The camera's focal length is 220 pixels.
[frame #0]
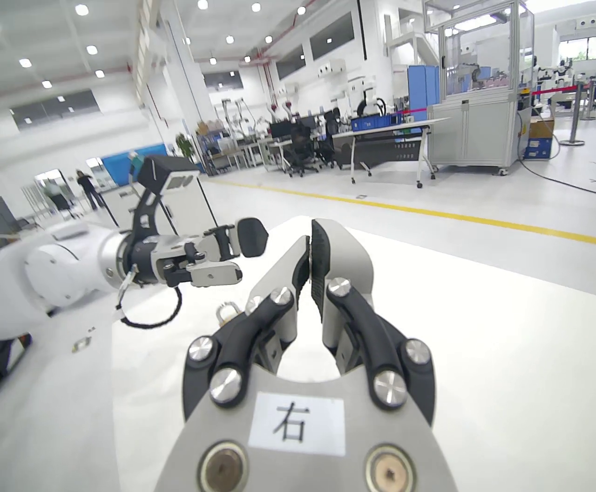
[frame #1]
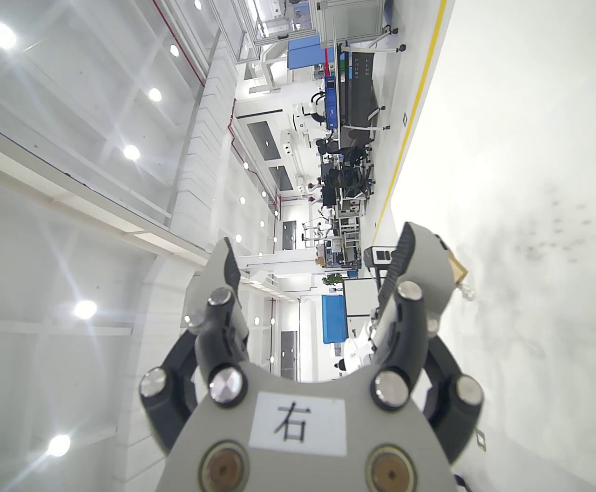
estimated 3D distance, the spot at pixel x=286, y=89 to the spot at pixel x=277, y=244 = 16ft
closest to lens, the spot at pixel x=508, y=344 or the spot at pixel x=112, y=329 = the spot at pixel x=508, y=344
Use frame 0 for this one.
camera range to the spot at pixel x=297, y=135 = 16ft
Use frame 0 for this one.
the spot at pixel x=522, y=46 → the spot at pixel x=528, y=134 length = 3ft
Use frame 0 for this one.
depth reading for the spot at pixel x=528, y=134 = 8ft
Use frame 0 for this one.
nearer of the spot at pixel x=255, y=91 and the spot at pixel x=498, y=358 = the spot at pixel x=498, y=358
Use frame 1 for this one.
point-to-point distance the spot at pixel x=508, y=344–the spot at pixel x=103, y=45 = 18ft
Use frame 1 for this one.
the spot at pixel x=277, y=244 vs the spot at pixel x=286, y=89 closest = the spot at pixel x=286, y=89
